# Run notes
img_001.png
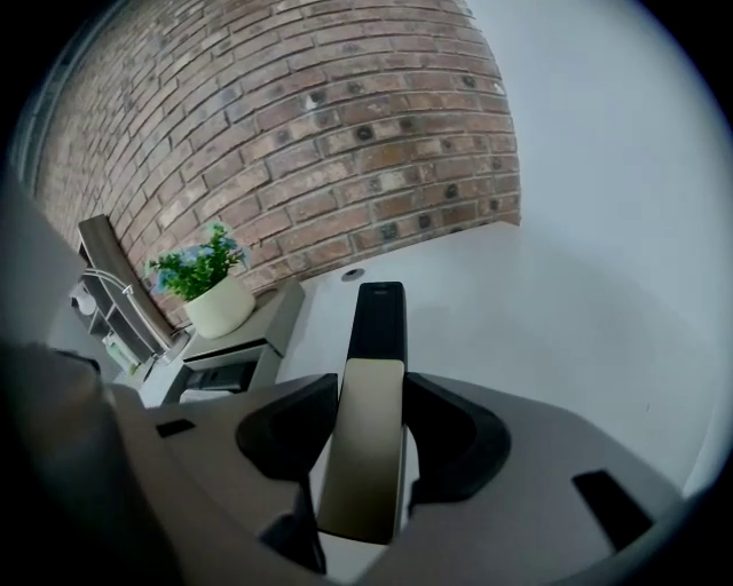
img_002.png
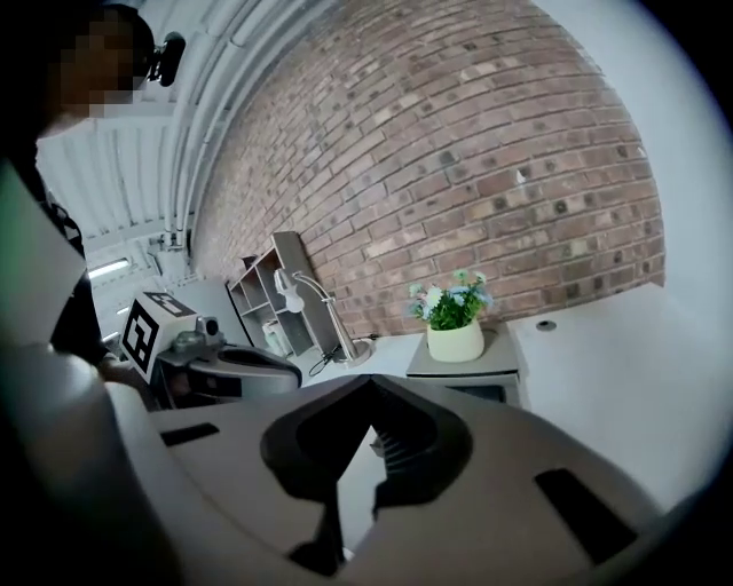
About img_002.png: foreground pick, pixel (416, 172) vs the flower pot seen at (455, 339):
the flower pot seen at (455, 339)
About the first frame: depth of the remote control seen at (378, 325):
11.8 cm
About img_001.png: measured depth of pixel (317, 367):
21.0 cm
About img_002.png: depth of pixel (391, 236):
57.0 cm
